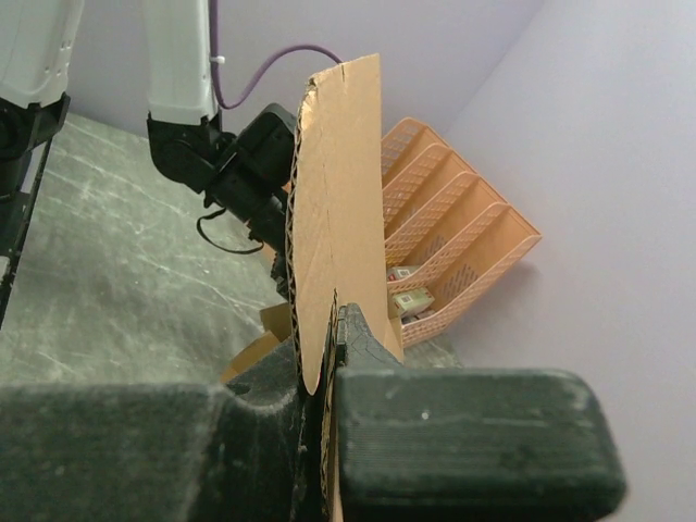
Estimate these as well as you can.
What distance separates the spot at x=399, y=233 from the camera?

778 mm

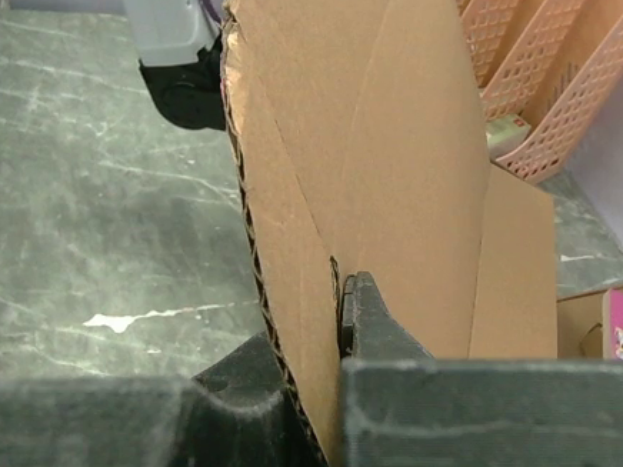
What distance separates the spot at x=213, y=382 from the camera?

78 mm

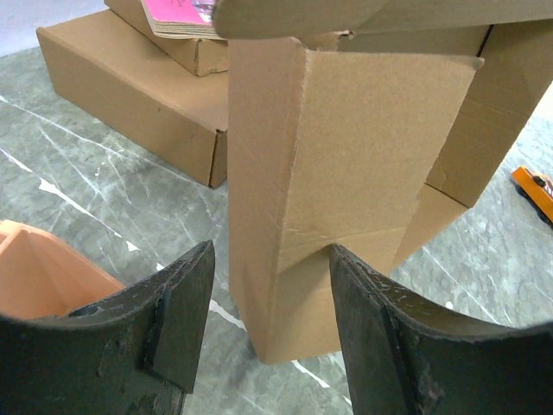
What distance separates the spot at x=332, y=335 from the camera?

198 mm

